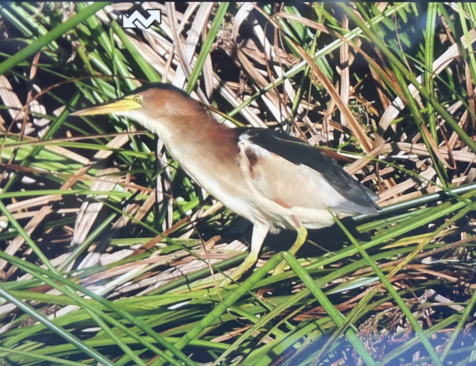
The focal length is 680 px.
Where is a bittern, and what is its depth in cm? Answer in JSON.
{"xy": [246, 166], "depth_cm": 56.1}
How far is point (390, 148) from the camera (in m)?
0.570
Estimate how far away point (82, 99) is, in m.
0.574
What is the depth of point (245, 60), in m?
0.572
